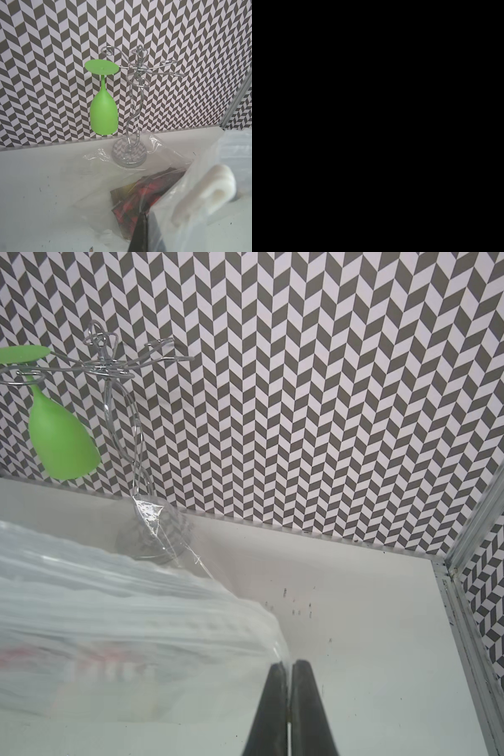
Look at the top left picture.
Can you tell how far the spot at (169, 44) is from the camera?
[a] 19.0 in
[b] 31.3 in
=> a
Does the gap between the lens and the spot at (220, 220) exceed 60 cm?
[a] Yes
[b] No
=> b
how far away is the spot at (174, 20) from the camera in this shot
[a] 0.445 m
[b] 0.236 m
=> a
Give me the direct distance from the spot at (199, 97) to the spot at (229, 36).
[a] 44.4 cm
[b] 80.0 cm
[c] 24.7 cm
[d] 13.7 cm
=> c
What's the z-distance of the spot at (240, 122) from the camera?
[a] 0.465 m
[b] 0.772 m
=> b
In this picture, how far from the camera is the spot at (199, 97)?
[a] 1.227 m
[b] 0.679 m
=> b
